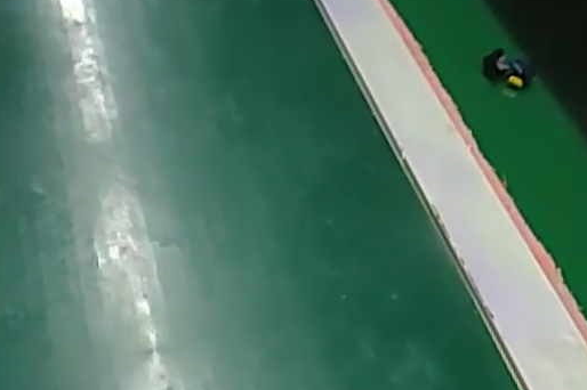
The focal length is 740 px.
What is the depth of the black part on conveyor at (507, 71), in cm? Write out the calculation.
Endpoints: (483, 58), (531, 83)
Actual size ~ 3.5 cm
Size in the image = sqrt((531 - 483)**2 + (83 - 58)**2) = 54 px
Distance = focal length * actual size / size in the image = 740 * 3.5 / 54 = 48.0 cm
